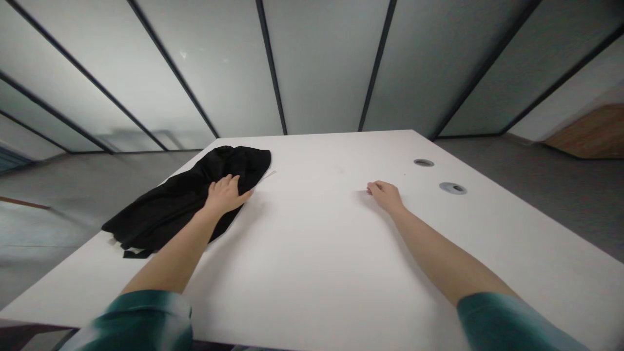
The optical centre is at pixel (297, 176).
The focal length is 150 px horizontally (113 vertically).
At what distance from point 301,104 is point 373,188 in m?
1.838

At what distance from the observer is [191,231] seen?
0.309 m

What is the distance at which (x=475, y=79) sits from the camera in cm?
153.0

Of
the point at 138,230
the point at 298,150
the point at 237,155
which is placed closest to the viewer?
the point at 138,230

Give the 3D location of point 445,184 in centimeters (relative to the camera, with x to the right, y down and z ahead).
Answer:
(49.2, 3.7, 50.6)

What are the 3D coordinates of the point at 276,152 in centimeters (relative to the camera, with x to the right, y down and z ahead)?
(-11.2, -16.3, 78.2)

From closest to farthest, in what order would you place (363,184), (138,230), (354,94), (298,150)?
(138,230)
(363,184)
(298,150)
(354,94)

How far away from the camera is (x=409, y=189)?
0.503m

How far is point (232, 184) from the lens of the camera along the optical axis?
1.364 feet

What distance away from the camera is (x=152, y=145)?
2.670m

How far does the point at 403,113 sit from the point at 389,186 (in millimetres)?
2065

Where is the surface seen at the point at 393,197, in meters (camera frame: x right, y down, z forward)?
(0.249, 0.074, 0.400)

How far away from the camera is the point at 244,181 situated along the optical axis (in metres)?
0.560

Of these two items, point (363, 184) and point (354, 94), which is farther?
point (354, 94)

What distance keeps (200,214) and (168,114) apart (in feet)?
8.428

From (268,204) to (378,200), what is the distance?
1.047ft

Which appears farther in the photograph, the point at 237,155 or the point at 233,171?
the point at 237,155

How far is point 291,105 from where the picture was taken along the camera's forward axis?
71.99 inches

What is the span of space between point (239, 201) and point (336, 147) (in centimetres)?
60.2

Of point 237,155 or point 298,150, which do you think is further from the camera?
point 298,150

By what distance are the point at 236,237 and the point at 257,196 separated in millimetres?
170

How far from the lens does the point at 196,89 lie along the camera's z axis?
68.14 inches

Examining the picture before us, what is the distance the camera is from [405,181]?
536mm
